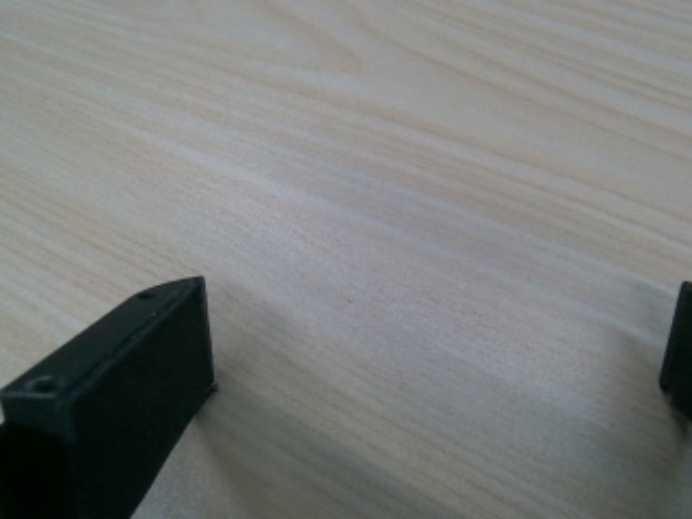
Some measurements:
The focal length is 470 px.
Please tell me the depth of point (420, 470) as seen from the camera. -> Approx. 11.1 centimeters.
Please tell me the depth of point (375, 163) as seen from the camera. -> Approx. 15.0 centimeters.
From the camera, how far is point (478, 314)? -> Approx. 12.6 centimeters.
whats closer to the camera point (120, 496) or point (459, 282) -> Point (120, 496).
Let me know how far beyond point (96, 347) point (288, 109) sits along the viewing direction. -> Approx. 9.5 centimeters.
